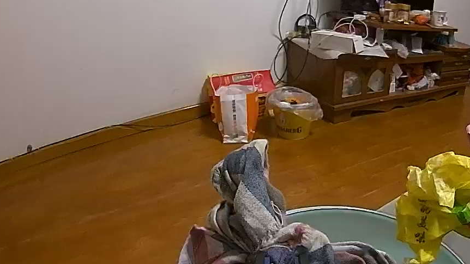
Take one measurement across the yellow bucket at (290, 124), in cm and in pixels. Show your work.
Actual size ≈ 18.1 cm
Edge pixels: (274, 121), (309, 130)
Size in the image = √((309 − 274)² + (130 − 121)²) = 36 px
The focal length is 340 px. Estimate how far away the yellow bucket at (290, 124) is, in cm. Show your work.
Distance from the camera = focal length × actual size ÷ size in the image = 340 × 18.1 ÷ 36 = 170.9 cm
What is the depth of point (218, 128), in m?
1.727
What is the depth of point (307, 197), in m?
1.303
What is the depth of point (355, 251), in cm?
13.5
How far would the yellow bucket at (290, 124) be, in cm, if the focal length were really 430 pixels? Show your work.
Distance from the camera = focal length × actual size ÷ size in the image = 430 × 18.1 ÷ 36 = 216.2 cm
